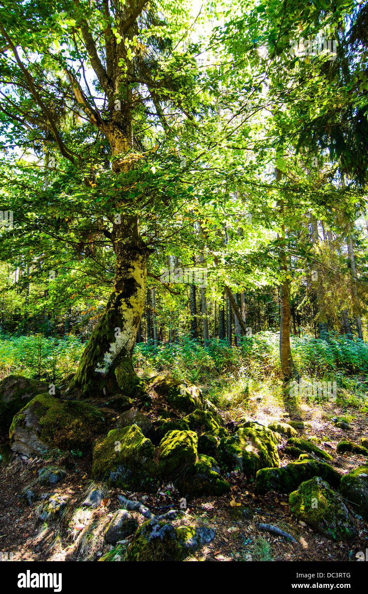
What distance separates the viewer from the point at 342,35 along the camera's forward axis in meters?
3.79

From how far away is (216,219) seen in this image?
684cm

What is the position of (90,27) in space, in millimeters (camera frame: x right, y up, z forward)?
(-1587, 4593, 4245)

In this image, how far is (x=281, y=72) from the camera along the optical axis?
4.68 m

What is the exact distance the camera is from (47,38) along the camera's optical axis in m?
3.77

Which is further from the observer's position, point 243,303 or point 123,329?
point 243,303

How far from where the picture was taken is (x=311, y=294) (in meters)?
12.4

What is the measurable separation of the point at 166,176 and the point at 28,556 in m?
4.43

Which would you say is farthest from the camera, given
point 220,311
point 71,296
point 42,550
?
point 220,311

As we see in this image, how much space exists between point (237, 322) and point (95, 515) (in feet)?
43.7

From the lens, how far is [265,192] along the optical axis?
16.7ft

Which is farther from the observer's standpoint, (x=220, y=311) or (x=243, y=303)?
(x=220, y=311)

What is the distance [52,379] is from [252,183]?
6958mm

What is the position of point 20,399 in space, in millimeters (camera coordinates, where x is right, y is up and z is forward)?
(-3063, -1911, 4679)

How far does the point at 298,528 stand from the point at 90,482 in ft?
8.50

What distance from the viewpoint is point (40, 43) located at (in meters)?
3.87

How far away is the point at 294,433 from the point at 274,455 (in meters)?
1.42

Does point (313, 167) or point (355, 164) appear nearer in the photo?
point (355, 164)

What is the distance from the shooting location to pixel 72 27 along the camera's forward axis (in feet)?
13.7

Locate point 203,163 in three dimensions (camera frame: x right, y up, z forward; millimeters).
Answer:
(362, 2509, 4698)

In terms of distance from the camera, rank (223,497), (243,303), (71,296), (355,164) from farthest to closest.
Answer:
(243,303), (71,296), (355,164), (223,497)
